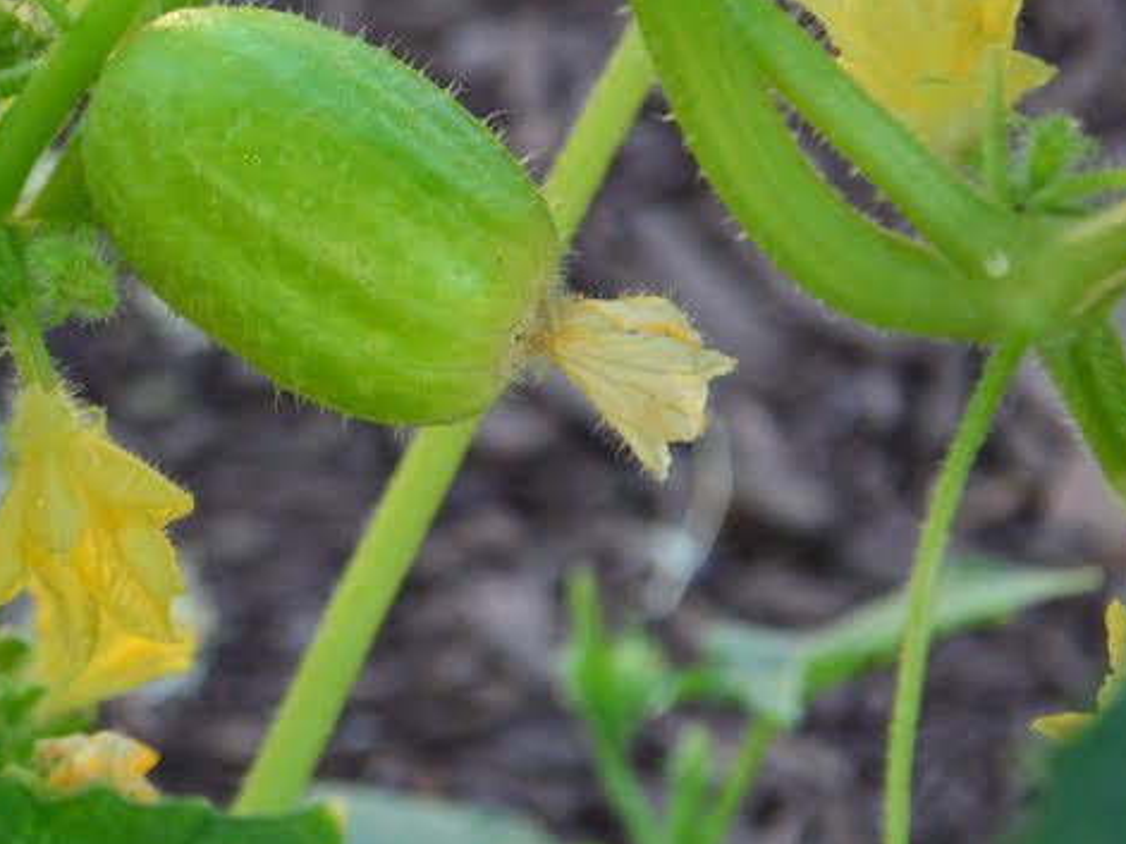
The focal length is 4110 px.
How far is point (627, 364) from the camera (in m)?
0.44
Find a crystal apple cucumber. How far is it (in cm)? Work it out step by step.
Pixel: (359, 233)
Edge pixels: (101, 84), (699, 424)
Apparent span = sqrt((699 - 101)**2 + (424 - 84)**2) = 688 px
Physical span ~ 7.2 cm
Depth = focal length * physical span / apparent span = 4110 * 7.2 / 688 = 43.0 cm
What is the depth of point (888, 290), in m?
0.41
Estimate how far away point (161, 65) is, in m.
0.43
